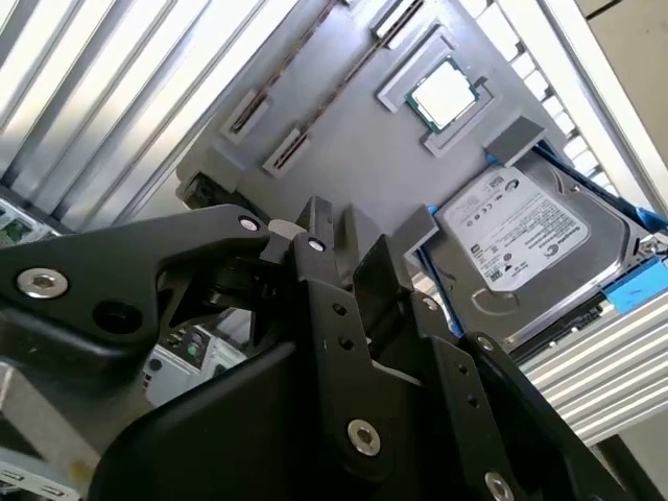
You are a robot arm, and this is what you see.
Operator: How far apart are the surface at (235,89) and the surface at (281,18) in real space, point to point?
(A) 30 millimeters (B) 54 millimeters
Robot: B
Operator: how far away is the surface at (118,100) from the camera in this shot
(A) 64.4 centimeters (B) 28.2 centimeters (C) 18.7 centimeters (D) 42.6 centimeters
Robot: B
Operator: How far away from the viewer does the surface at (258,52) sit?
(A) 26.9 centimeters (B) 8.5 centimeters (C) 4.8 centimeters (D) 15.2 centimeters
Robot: A
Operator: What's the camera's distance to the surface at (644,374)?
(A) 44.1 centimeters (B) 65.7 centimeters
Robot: A
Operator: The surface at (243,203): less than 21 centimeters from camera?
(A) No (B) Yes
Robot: A
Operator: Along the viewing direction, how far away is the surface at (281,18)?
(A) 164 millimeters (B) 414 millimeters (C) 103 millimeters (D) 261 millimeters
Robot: D
